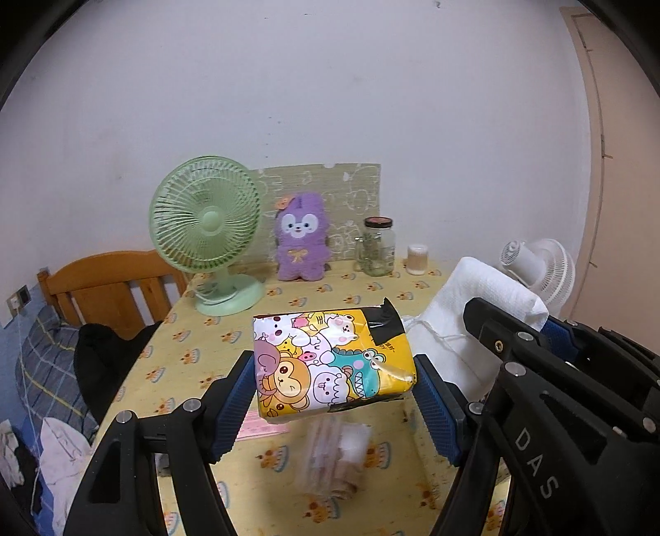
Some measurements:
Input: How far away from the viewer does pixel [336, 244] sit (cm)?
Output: Around 72.2 centimeters.
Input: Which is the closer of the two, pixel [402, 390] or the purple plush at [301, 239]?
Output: It's pixel [402, 390].
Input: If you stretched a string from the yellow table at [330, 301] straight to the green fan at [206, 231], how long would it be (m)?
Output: 0.289 meters
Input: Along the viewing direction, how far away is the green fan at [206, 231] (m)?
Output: It's 0.384 meters away.
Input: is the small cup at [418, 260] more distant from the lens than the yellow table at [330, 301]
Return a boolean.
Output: true
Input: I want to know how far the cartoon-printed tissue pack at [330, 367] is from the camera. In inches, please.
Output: Maybe 4.1 inches.
